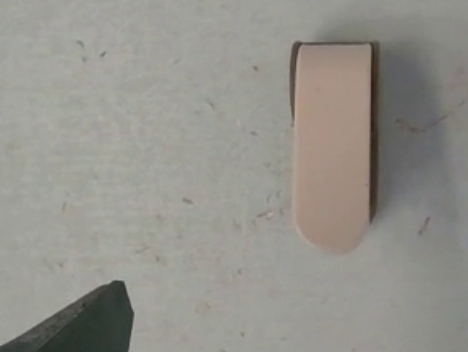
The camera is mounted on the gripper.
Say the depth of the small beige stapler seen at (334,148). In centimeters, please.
Around 20.3 cm.

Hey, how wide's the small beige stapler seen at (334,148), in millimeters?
Around 23 mm.

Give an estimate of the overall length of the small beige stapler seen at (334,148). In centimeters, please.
Around 6.2 cm.

